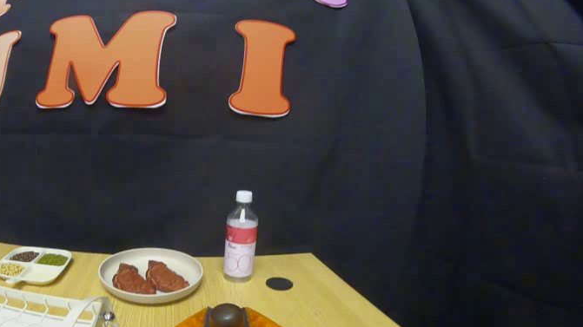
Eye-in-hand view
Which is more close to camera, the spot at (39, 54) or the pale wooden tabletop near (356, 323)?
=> the pale wooden tabletop near (356, 323)
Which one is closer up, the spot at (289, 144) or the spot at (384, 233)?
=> the spot at (289, 144)
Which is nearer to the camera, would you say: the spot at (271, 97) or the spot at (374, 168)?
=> the spot at (271, 97)
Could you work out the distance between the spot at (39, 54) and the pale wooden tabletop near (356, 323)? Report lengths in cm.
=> 95.6 cm
